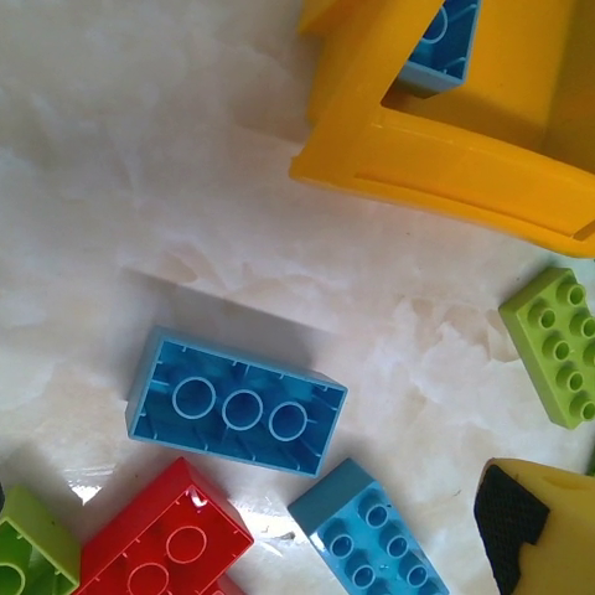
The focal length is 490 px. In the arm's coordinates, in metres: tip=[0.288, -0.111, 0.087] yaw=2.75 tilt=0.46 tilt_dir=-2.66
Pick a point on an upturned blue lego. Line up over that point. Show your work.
Upturned blue lego: pixel (238, 403)
Spot straight below the gripper: (178, 395)
Offset right in the picture ≈ 0.020 m
Offset up in the picture ≈ -0.005 m
Picture right, in the arm's axes = (cos(yaw), sin(yaw)) = (cos(2.75), sin(2.75)) = (-0.924, 0.382)
Picture up, in the arm's axes = (-sin(yaw), cos(yaw)) = (-0.382, -0.924)
Move = offset right × picture right + offset up × picture up = 0.020 × (-0.924, 0.382) + (-0.005) × (-0.382, -0.924) = (-0.017, 0.012) m
Goal = tip + move = (0.288, -0.111) + (-0.017, 0.012) = (0.271, -0.099) m
Length of the move = √((-0.017)² + 0.012²) = 0.021 m
Lined up to begin with (within 0.02 m)? 0.021 ≥ 0.02, so no
